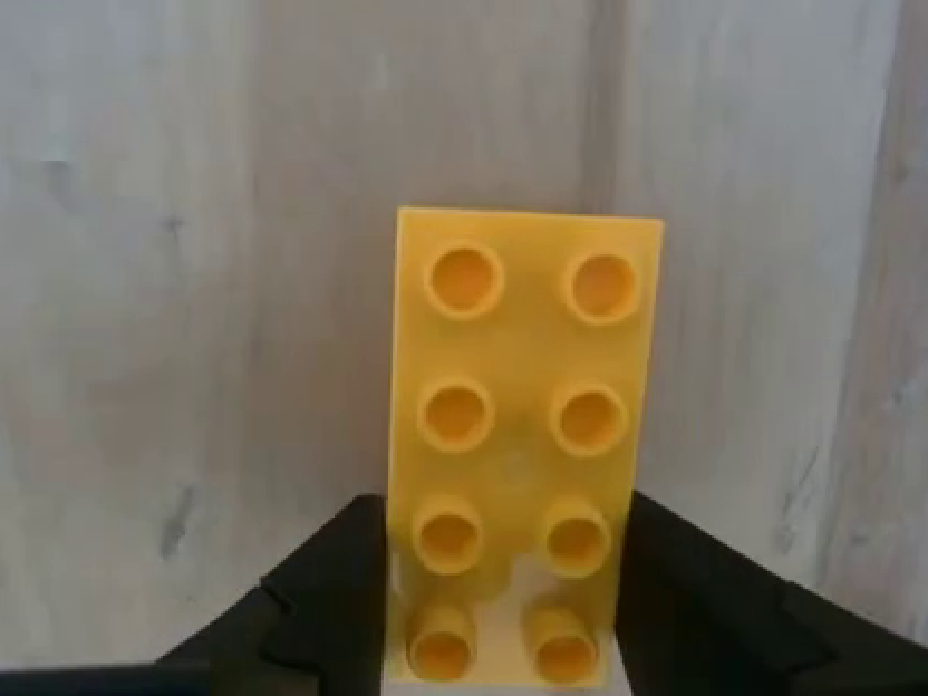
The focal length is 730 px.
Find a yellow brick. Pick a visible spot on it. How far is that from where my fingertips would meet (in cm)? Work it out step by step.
Where the fingertips would meet: at (496, 517), depth ≈ 11.0 cm
Yellow brick: at (518, 474), depth ≈ 8.9 cm
Forward = object depth − fingertip depth = 8.9 − 11.0 = -2.1 cm
Right of the fingertips ≈ 0.1 cm
Down from the fingertips ≈ -0.9 cm
Distance = √(forward² + right² + down²) = √((-2.1)² + 0.1² + (-0.9)²) = 2.3 cm
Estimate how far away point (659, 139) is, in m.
0.10
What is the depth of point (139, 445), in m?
0.11
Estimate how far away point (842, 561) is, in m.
0.13
